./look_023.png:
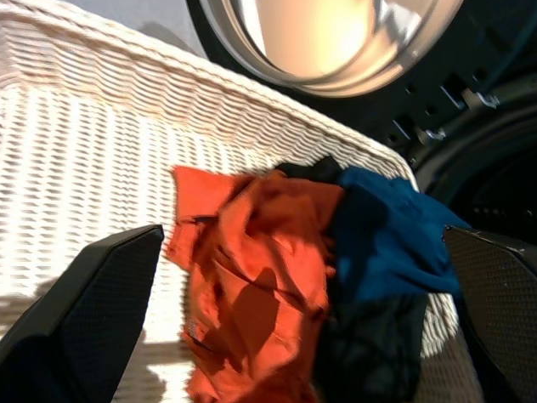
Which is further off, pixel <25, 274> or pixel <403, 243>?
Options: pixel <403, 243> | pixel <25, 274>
pixel <403, 243>
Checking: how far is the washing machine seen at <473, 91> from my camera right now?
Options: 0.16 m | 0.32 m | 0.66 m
0.32 m
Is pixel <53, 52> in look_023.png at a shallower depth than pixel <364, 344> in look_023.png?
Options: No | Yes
Yes
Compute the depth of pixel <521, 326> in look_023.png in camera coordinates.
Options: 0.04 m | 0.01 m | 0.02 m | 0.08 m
0.08 m
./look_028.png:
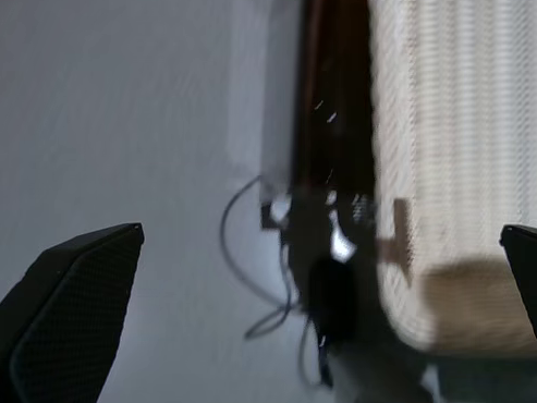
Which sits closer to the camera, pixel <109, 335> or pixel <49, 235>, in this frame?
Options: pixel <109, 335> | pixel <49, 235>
pixel <109, 335>
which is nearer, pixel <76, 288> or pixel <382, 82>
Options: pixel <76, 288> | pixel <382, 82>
pixel <76, 288>
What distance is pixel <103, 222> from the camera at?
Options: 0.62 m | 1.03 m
0.62 m
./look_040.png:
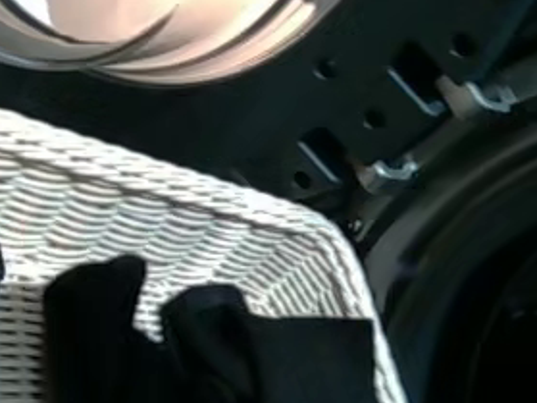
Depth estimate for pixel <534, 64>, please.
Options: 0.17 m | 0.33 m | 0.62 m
0.33 m
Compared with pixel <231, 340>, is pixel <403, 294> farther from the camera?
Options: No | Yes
Yes
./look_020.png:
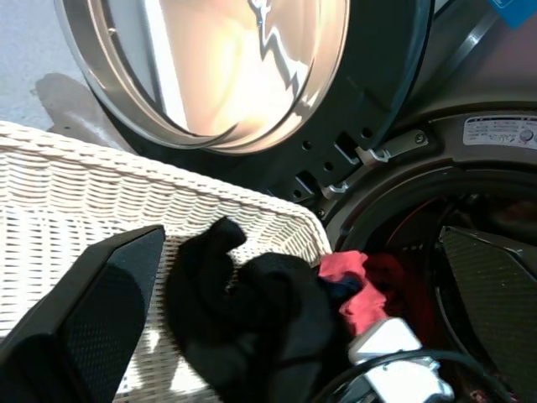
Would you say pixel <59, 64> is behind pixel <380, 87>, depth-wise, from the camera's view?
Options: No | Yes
Yes
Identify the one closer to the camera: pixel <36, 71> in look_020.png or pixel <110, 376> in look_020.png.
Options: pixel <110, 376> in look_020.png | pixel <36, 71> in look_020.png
pixel <110, 376> in look_020.png
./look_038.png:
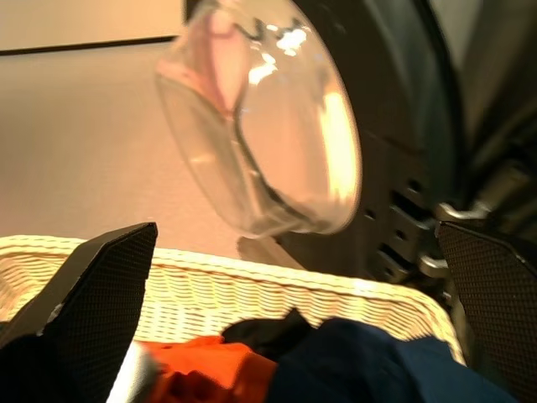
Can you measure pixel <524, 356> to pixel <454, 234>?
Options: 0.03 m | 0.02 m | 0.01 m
0.03 m
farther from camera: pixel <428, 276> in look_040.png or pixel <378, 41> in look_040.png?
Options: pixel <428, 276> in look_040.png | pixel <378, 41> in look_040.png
pixel <428, 276> in look_040.png
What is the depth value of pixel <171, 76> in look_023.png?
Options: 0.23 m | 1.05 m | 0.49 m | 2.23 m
0.23 m
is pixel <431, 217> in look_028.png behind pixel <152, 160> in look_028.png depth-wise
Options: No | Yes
No
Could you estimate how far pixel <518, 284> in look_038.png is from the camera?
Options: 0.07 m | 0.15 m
0.07 m
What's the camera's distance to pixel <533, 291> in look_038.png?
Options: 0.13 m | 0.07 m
0.07 m
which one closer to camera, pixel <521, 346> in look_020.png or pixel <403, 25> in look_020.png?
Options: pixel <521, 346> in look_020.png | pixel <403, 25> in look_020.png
pixel <521, 346> in look_020.png
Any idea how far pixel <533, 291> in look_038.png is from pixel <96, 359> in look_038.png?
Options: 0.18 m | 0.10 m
0.10 m
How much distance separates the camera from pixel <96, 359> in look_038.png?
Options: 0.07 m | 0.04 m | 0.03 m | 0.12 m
0.07 m
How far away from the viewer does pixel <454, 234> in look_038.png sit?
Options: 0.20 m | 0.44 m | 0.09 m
0.09 m
